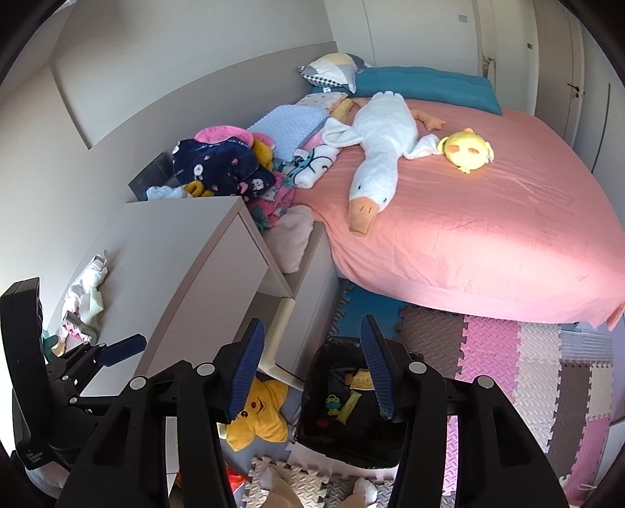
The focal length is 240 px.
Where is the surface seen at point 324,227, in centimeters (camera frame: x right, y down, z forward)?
(3.9, -11.0, 75.2)

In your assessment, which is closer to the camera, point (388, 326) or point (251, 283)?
point (251, 283)

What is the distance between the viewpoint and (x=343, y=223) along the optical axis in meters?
0.724

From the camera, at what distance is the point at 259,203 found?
65.0 centimetres

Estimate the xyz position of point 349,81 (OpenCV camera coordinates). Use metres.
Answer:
(0.253, -1.237, 1.283)

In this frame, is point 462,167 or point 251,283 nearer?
point 251,283

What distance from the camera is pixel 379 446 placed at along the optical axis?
563 millimetres

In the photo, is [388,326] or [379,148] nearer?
[379,148]

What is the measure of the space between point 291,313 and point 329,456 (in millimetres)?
429

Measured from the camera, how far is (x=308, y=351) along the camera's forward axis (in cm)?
79.1

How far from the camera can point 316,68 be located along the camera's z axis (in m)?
1.259

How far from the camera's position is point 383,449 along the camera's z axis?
0.534 meters

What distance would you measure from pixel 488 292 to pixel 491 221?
10.32 inches

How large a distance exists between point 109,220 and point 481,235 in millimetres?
1094

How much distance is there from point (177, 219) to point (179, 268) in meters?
0.132

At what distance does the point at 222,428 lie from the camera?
2.249ft

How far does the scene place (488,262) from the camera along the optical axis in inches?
23.31
